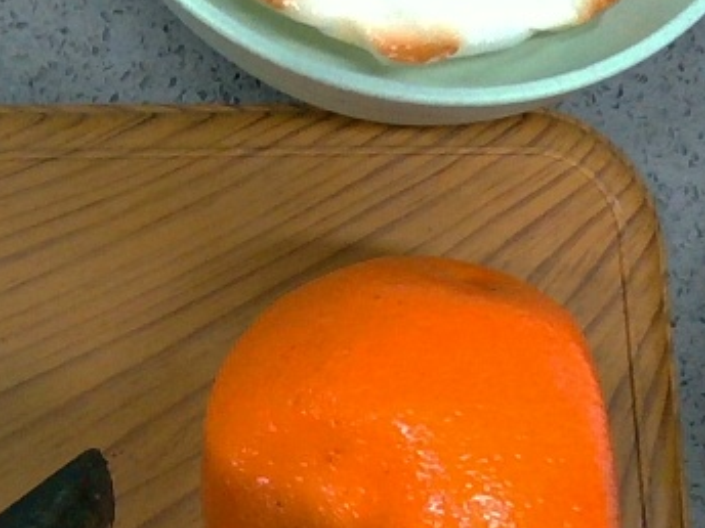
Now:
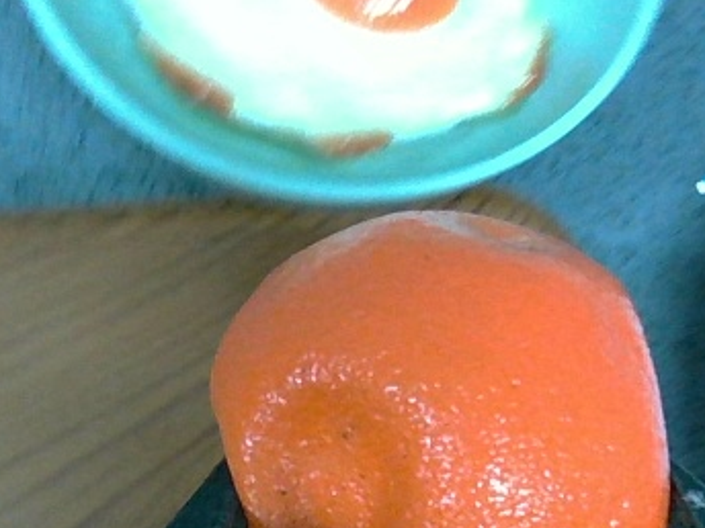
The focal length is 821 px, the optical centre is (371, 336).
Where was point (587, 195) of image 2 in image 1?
[653, 128]
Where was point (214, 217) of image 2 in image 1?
[253, 126]
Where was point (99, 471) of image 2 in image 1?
[118, 400]
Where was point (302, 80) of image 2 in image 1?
out of view
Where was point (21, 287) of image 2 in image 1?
[36, 192]
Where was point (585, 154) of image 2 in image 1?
[653, 84]
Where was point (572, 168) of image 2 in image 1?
[639, 99]
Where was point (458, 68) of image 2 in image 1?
out of view
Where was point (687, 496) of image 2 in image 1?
on the gripper
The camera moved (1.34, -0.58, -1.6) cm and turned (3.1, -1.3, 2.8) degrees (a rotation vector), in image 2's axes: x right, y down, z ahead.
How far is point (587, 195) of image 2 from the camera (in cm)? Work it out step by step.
Same point in image 1: (653, 128)
Lens distortion: small
With the camera's turn undone = (653, 128) rotated by (-3.1, 1.3, -2.8) degrees = (661, 159)
Shift in x = 661 − 587 = 74 px
Pixels from centre = 661 − 371 = 290 px
Depth = (focal length × move right − pixels from centre × move ahead) ÷ shift = (821 × 1.34 − 290 × (-1.6)) ÷ 74 = (1100.14 − (-464)) ÷ 74 = 1564.14 ÷ 74 = 21.1 cm
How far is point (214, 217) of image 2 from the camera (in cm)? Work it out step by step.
Same point in image 1: (253, 126)
Lens distortion: small
With the camera's turn undone = (253, 126) rotated by (-3.1, 1.3, -2.8) degrees = (264, 179)
Shift in x = 264 − 214 = 50 px
Pixels from centre = 264 − 371 = -107 px
Depth = (focal length × move right − pixels from centre × move ahead) ÷ shift = (821 × 1.34 − (-107) × (-1.6)) ÷ 50 = (1100.14 − 171.2) ÷ 50 = 928.94 ÷ 50 = 18.6 cm
